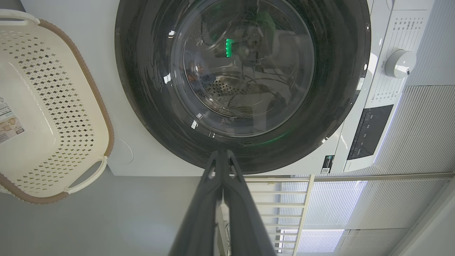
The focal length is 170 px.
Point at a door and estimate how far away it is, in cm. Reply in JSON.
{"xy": [149, 107], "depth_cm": 37.0}
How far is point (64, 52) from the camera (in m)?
0.328
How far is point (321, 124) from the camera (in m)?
0.357
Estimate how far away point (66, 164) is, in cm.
35.9
